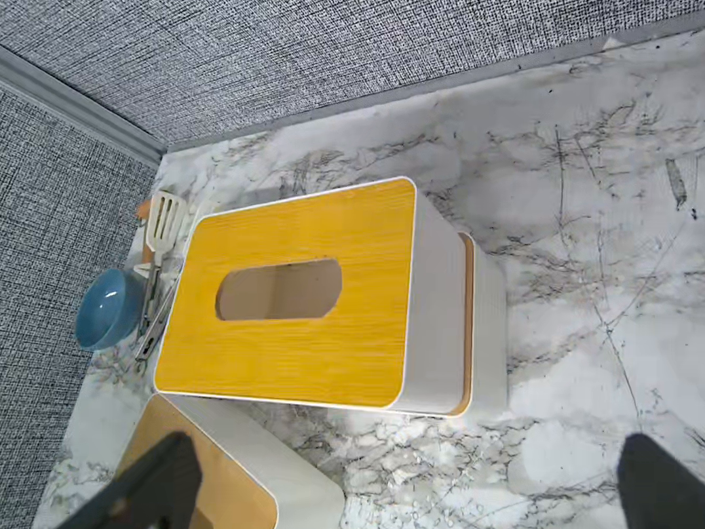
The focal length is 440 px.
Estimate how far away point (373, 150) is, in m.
0.57
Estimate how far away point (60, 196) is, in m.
0.74
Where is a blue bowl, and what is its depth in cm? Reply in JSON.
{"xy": [109, 314], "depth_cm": 68.9}
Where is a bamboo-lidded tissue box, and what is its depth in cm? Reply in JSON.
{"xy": [318, 309], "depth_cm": 28.6}
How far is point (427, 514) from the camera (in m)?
0.38
